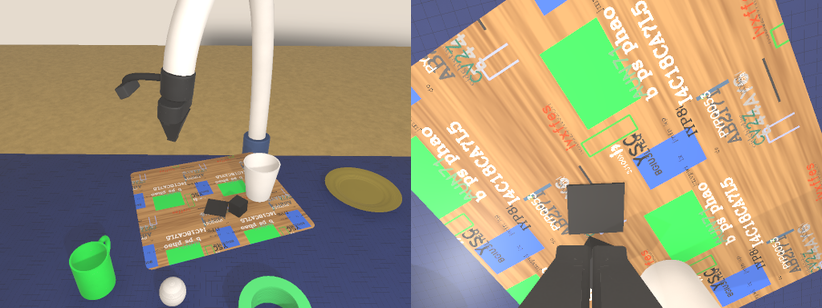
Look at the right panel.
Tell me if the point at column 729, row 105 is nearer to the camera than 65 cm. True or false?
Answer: True
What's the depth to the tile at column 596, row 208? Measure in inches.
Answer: That's 13.0 in.
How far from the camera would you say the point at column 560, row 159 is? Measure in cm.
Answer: Looks like 30.9 cm.
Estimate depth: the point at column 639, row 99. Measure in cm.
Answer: 29.9 cm from the camera.
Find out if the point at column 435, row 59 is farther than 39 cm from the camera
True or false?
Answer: False
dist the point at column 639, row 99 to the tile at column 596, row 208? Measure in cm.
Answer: About 10.9 cm apart.
